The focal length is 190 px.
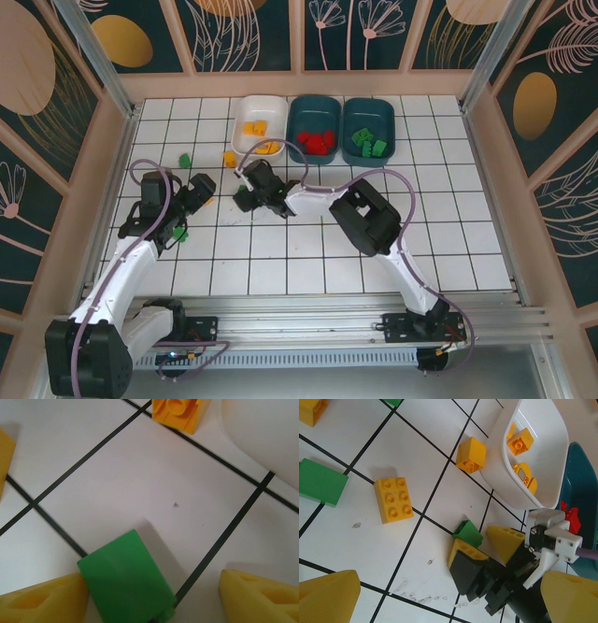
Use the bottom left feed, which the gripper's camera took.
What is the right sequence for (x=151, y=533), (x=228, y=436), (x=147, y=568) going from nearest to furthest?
1. (x=147, y=568)
2. (x=151, y=533)
3. (x=228, y=436)

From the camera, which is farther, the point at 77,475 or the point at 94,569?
the point at 77,475

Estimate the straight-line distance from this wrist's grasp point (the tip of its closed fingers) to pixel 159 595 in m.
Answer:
0.013

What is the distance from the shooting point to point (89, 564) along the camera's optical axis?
0.085 m

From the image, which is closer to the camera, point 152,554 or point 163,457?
point 152,554

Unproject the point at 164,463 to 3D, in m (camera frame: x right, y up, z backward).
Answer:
(0.010, 0.032, -0.120)

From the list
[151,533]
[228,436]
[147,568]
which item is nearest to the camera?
[147,568]

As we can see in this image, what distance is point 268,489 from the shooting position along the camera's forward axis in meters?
0.112

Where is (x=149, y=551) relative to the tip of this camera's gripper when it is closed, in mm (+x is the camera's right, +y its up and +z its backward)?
(-2, 13, -8)

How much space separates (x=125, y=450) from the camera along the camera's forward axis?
0.124 m

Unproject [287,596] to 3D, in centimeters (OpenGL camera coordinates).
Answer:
(5.1, -3.1, -6.7)

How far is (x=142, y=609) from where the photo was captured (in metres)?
0.078

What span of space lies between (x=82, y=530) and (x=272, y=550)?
106 mm

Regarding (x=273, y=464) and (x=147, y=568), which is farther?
(x=273, y=464)

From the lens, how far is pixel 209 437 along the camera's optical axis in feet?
0.412

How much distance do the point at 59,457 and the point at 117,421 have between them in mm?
48

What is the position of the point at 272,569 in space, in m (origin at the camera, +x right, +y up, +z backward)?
(0.065, -0.030, -0.096)

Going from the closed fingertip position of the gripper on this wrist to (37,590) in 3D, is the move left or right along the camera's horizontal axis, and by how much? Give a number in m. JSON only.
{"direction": "left", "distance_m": 0.046}

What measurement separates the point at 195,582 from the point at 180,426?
100 millimetres

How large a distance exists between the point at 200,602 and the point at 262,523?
5.6 cm

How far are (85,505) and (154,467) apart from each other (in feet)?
0.162

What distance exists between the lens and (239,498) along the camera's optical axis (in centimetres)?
11.0

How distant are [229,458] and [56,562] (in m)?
0.122

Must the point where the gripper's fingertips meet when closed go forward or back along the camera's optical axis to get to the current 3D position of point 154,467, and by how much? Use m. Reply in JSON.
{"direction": "forward", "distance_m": 0.026}

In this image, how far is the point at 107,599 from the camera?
79 mm

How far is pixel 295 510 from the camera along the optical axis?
0.107 metres

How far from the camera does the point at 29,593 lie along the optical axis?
0.069 meters
